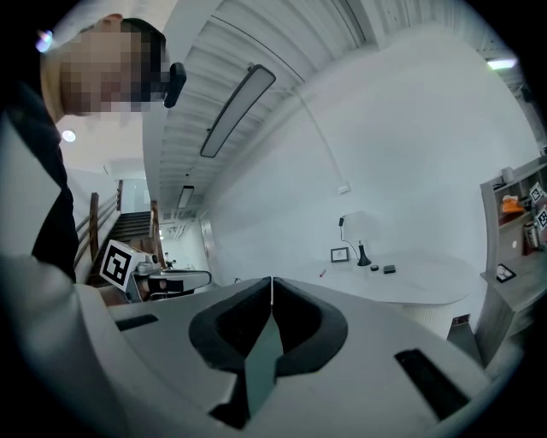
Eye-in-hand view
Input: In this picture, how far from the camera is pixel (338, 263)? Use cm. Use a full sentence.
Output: The estimated depth of pixel (338, 263) from the camera is 96.3cm.
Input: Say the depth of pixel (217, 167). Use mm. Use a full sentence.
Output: Along the camera's viewing axis, pixel (217, 167) is 2245mm out.
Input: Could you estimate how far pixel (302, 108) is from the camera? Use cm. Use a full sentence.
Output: The depth of pixel (302, 108) is 107.0cm.
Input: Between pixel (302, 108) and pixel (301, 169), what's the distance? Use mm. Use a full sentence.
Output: From pixel (302, 108) to pixel (301, 169) it is 667mm.
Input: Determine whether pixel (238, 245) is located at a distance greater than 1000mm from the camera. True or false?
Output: True.
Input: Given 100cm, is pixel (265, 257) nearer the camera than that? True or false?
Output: False.
